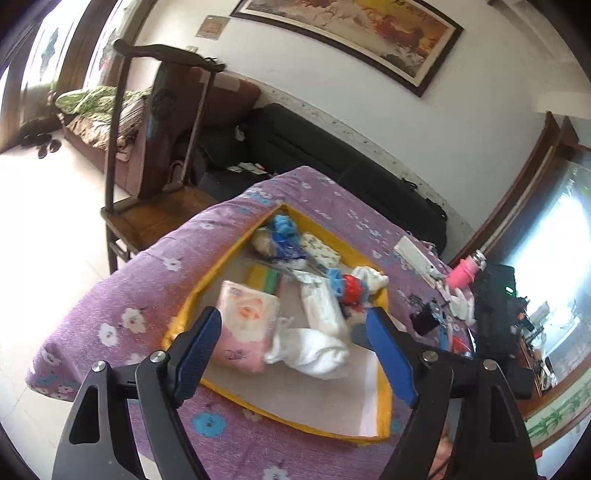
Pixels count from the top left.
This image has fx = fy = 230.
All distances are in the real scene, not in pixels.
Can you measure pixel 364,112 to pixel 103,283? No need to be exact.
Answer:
192 cm
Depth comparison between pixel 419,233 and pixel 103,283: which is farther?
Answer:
pixel 419,233
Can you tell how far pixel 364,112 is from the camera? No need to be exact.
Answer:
153 cm
